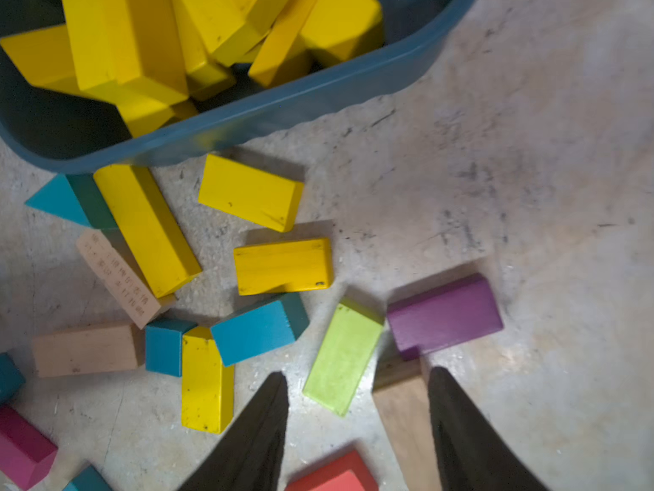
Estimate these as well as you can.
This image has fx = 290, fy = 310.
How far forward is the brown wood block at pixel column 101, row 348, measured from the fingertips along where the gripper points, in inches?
3.2
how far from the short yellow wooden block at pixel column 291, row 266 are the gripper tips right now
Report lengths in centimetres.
9.2
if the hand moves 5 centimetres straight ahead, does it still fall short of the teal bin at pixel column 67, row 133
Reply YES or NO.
YES
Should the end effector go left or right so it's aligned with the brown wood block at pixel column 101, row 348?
left
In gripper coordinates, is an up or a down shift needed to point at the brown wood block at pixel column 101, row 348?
down
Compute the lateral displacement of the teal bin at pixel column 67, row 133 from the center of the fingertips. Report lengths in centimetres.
left: 16.2
